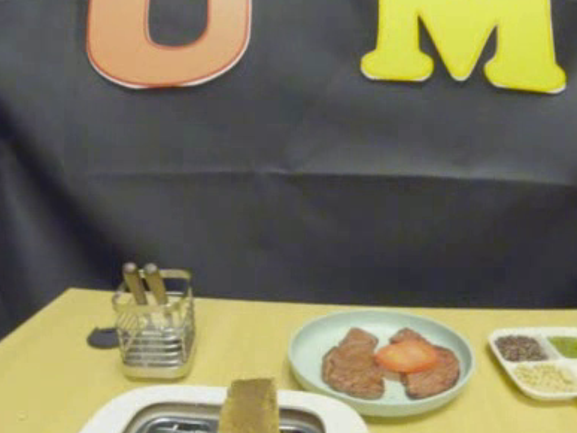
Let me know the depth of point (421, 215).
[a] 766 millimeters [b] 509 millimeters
a
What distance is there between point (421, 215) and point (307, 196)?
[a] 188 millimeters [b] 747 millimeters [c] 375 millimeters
a
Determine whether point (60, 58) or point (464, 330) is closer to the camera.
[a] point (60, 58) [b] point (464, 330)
b
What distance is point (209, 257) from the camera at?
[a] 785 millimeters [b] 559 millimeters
a
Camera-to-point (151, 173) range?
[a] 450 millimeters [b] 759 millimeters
b
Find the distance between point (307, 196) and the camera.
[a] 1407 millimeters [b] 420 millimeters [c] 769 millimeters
c
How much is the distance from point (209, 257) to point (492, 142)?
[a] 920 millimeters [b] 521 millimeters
b
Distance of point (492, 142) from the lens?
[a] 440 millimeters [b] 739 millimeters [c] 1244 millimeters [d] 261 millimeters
b
